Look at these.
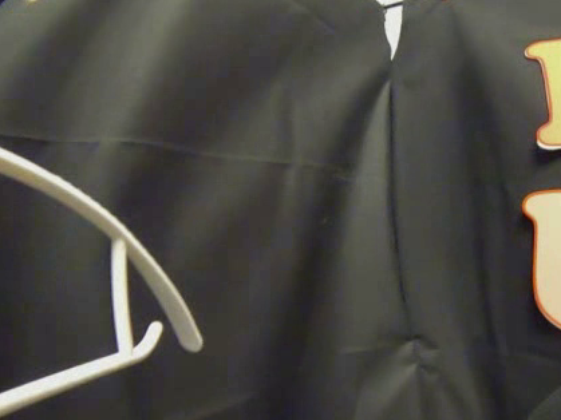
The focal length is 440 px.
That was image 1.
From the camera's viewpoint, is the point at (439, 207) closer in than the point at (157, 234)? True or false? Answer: false
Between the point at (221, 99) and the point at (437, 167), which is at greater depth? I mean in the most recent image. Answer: the point at (437, 167)
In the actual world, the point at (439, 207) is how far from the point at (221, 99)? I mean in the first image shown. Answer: 0.504 m
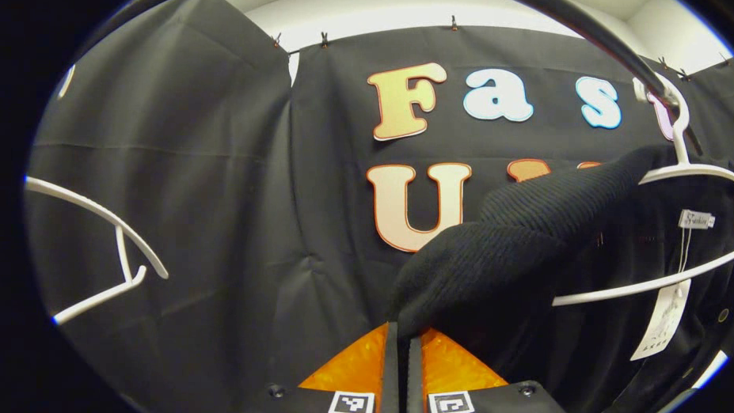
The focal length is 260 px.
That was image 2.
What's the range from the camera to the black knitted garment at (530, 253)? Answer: 0.108 m
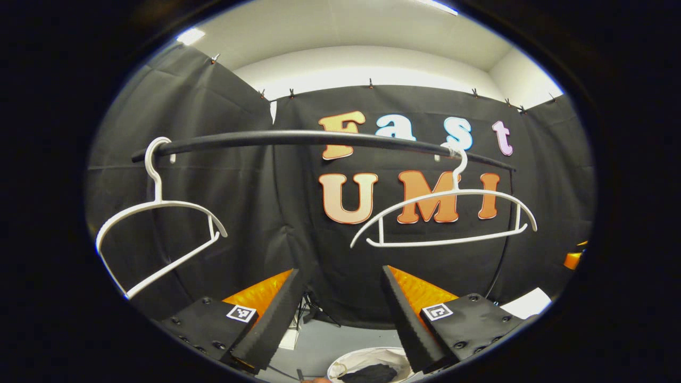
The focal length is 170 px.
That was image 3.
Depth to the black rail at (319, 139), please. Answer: 0.178 m
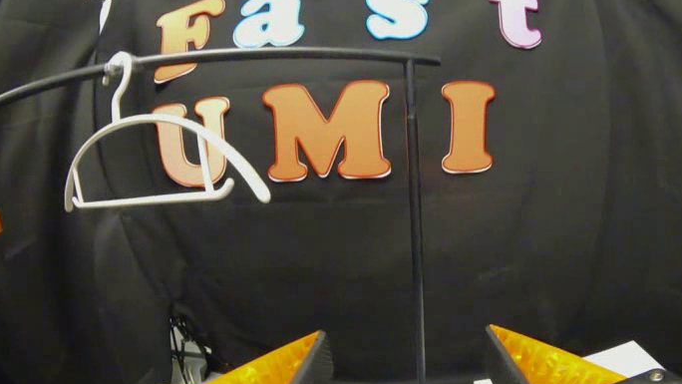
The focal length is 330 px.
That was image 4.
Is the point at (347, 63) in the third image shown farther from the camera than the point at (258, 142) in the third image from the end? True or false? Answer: true
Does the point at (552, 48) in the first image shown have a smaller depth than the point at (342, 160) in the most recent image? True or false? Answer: true
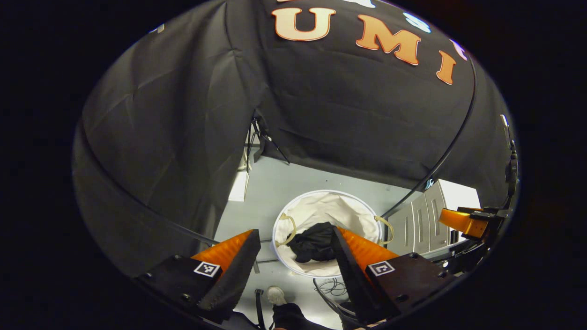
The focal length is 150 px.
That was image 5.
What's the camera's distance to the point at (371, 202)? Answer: 1.061 m
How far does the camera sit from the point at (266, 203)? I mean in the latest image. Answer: 0.978 m
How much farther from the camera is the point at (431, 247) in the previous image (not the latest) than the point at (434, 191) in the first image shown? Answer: 0.163 m
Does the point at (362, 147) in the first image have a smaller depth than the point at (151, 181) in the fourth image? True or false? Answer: true
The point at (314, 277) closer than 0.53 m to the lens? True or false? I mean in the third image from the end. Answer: false
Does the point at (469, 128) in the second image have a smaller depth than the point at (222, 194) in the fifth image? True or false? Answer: true
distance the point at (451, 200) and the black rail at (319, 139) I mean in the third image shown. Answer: 0.922 m
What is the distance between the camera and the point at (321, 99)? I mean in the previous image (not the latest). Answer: 0.970 m
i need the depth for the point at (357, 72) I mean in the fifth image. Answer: 0.587 m
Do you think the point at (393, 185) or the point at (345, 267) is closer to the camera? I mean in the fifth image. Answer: the point at (345, 267)
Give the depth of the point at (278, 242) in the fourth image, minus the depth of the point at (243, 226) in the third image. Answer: 0.352 m
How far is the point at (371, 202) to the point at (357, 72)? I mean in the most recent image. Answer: 1.061 m
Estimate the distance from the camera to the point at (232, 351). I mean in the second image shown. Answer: 0.496 m
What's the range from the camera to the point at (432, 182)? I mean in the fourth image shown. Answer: 0.979 m
